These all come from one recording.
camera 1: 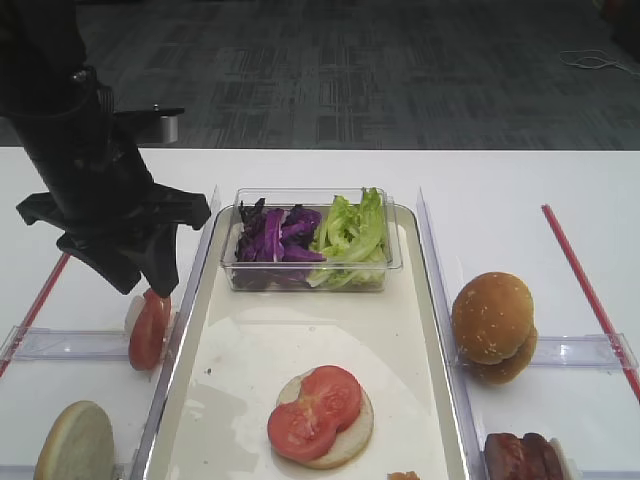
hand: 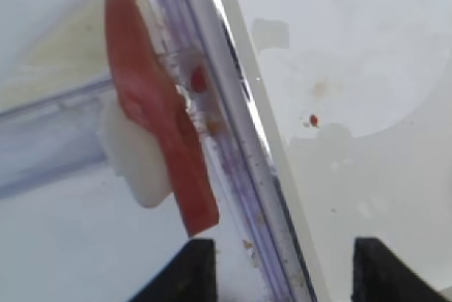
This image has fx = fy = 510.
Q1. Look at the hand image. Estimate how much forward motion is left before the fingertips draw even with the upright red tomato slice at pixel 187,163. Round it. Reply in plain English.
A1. Roughly 5 cm.

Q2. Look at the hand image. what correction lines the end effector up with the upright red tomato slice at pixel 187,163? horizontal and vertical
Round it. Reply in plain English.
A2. That's 3 cm to the left and 1 cm up.

